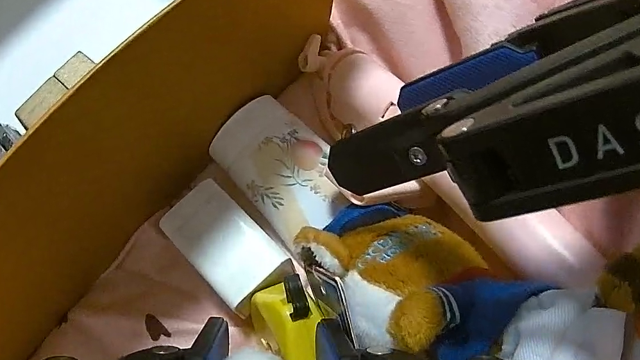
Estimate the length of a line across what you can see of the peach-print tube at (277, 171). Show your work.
True size: about 4.6 cm
Edges: (247, 197), (319, 137)
Size in the image = sqrt((319 - 247)^2 + (197 - 137)^2) = 94 px
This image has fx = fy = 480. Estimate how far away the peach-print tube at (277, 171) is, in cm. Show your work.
Depth = focal length * true size / size in the image = 480 * 4.6 / 94 = 23.5 cm
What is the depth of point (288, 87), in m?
0.259
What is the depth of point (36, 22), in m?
0.280
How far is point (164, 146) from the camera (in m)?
0.205
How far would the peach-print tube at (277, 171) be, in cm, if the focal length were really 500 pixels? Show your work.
Depth = focal length * true size / size in the image = 500 * 4.6 / 94 = 24.5 cm
